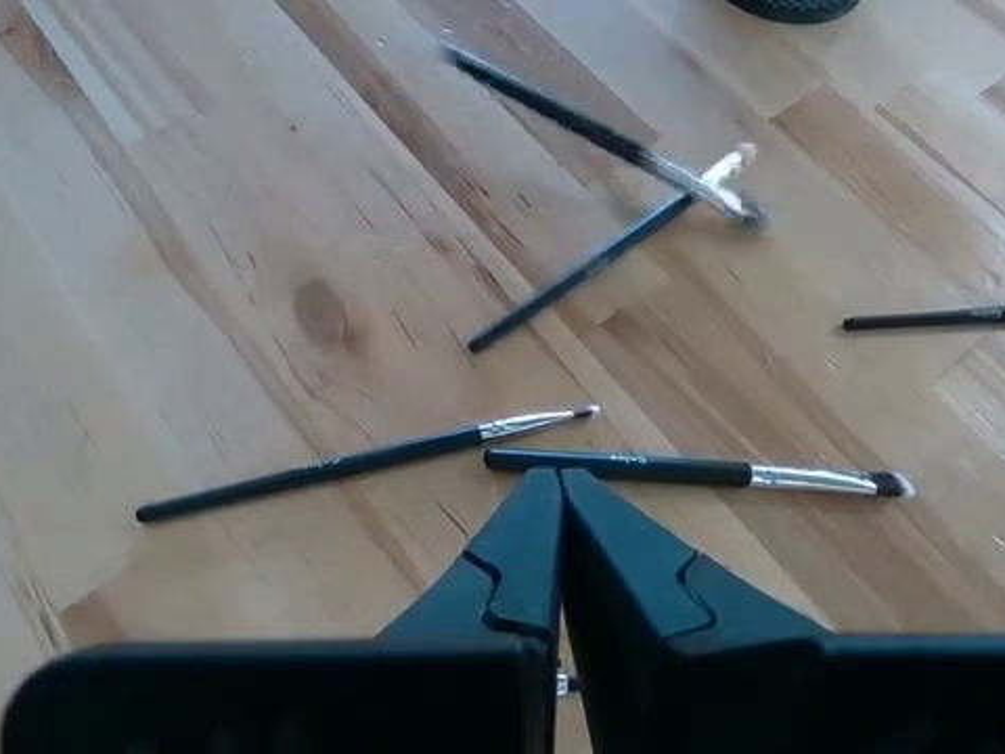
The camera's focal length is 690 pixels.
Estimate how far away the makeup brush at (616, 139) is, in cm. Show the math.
Physical span ≈ 14.8 cm
Edge pixels: (445, 48), (761, 216)
Span in pixels = √((761 − 445)² + (216 − 48)²) = 358 px
Depth = focal length × physical span ÷ span in pixels = 690 × 14.8 ÷ 358 = 28.5 cm
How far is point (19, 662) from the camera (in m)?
0.183
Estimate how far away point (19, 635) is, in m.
0.186
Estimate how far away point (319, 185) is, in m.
0.255
